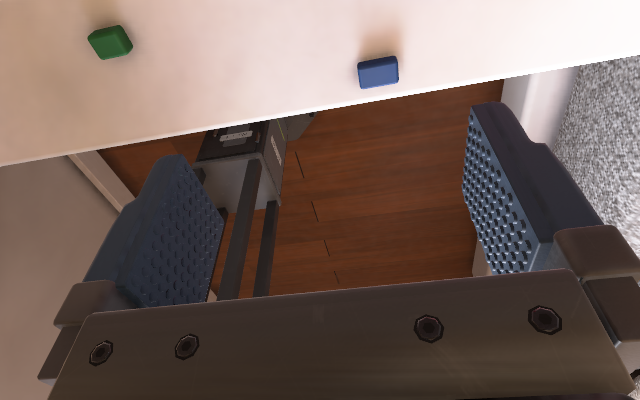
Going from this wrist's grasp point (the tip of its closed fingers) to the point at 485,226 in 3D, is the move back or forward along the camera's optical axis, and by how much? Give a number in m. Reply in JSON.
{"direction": "back", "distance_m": 0.022}

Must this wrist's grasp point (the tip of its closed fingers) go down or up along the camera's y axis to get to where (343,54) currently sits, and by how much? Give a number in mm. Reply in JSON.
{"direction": "up", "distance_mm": 113}

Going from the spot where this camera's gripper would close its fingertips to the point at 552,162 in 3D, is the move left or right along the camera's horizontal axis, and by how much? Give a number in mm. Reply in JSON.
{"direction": "right", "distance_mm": 53}

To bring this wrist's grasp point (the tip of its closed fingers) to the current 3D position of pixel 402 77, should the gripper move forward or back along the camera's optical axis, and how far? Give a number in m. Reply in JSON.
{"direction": "forward", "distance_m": 0.191}

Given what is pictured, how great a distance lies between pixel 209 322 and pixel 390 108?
1242 millimetres

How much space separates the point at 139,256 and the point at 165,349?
0.122 feet

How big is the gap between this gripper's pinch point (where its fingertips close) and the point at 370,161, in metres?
1.297

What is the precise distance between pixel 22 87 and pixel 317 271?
5.682ft

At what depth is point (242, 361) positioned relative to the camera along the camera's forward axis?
0.205 feet

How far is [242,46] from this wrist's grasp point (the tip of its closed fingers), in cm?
22.0

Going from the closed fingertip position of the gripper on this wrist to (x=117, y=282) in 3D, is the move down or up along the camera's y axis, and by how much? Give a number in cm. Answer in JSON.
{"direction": "down", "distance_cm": 3.1}

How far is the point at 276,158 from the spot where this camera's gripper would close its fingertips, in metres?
0.819

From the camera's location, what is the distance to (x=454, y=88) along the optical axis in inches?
46.43

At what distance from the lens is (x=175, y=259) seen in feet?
0.369

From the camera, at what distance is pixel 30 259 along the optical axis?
3.508 ft

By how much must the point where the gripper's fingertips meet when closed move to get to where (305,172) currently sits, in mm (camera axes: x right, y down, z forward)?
(-61, -100, 1321)

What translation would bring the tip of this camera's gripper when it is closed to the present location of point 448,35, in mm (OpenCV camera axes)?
(102, -124, 164)

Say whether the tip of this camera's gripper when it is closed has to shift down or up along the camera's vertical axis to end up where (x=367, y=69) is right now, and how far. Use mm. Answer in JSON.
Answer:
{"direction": "up", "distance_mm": 100}

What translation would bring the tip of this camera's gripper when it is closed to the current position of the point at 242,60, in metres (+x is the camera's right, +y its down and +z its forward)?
(-0.070, -0.110, 0.181)

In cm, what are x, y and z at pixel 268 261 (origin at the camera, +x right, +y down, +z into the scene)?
(-11.0, 13.1, 77.3)
